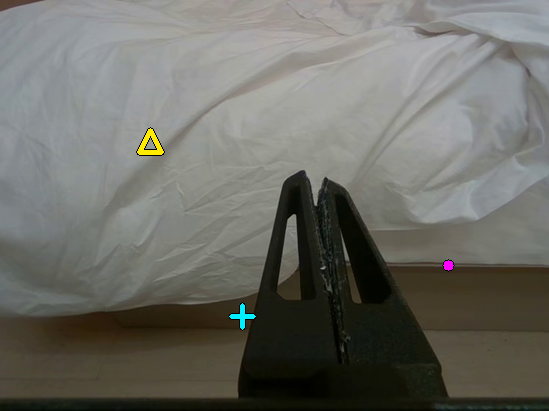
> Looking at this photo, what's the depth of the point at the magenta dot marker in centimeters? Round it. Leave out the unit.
61
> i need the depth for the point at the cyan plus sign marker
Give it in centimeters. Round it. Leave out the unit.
84
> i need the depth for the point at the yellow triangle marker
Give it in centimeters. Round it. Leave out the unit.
47
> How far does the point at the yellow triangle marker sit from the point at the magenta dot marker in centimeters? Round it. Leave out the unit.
50
